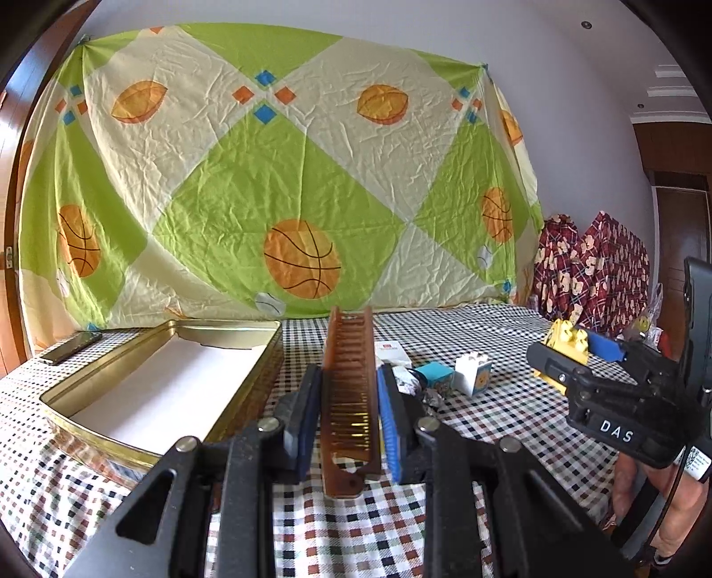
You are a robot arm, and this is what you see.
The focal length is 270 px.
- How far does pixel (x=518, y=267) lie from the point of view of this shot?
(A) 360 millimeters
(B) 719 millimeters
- (B) 719 millimeters
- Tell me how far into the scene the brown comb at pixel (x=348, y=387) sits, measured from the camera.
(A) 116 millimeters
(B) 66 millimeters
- (A) 116 millimeters
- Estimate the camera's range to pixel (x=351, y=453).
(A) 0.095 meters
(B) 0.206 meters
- (A) 0.095 meters
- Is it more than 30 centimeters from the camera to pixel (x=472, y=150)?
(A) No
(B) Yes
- (B) Yes
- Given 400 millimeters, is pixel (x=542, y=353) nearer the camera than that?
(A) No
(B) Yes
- (B) Yes
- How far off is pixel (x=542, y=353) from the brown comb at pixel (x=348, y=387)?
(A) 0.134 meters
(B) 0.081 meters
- (A) 0.134 meters
